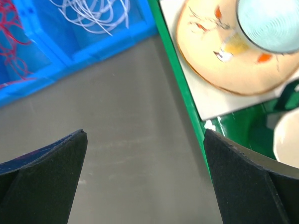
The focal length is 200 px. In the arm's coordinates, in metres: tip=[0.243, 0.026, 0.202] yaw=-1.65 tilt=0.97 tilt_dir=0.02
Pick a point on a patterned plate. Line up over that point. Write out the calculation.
Patterned plate: pixel (229, 50)
Going straight down, the gripper lands at: (161, 127)
Gap right in the picture ≈ 0.110 m
Gap up in the picture ≈ 0.122 m
Picture right, in the arm's axes = (cos(yaw), sin(yaw)) = (cos(-1.65), sin(-1.65)) = (-0.079, -0.997)
Picture up, in the arm's axes = (-sin(yaw), cos(yaw)) = (0.997, -0.079)
Move = gap right × picture right + gap up × picture up = 0.110 × (-0.079, -0.997) + 0.122 × (0.997, -0.079) = (0.113, -0.119) m
Target = tip + move = (0.243, 0.026) + (0.113, -0.119) = (0.356, -0.093) m
Length of the move = √(0.113² + (-0.119)²) = 0.164 m
Lined up before the move (within 0.02 m)? 0.164 ≥ 0.02, so no
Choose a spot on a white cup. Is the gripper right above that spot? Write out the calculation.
White cup: pixel (294, 135)
Going straight down, the gripper lands at: (161, 127)
Gap right in the picture ≈ 0.153 m
Gap up in the picture ≈ -0.005 m
Picture right, in the arm's axes = (cos(yaw), sin(yaw)) = (cos(-1.65), sin(-1.65)) = (-0.079, -0.997)
Picture up, in the arm's axes = (-sin(yaw), cos(yaw)) = (0.997, -0.079)
Move = gap right × picture right + gap up × picture up = 0.153 × (-0.079, -0.997) + (-0.005) × (0.997, -0.079) = (-0.017, -0.152) m
Target = tip + move = (0.243, 0.026) + (-0.017, -0.152) = (0.226, -0.126) m
Length of the move = √((-0.017)² + (-0.152)²) = 0.153 m
Lined up (within 0.02 m)? 0.153 ≥ 0.02, so no
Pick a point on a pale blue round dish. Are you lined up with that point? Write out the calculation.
Pale blue round dish: pixel (274, 15)
Going straight down, the gripper lands at: (161, 127)
Gap right in the picture ≈ 0.155 m
Gap up in the picture ≈ 0.152 m
Picture right, in the arm's axes = (cos(yaw), sin(yaw)) = (cos(-1.65), sin(-1.65)) = (-0.079, -0.997)
Picture up, in the arm's axes = (-sin(yaw), cos(yaw)) = (0.997, -0.079)
Move = gap right × picture right + gap up × picture up = 0.155 × (-0.079, -0.997) + 0.152 × (0.997, -0.079) = (0.139, -0.167) m
Target = tip + move = (0.243, 0.026) + (0.139, -0.167) = (0.382, -0.141) m
Length of the move = √(0.139² + (-0.167)²) = 0.217 m
Lined up (within 0.02 m)? 0.217 ≥ 0.02, so no
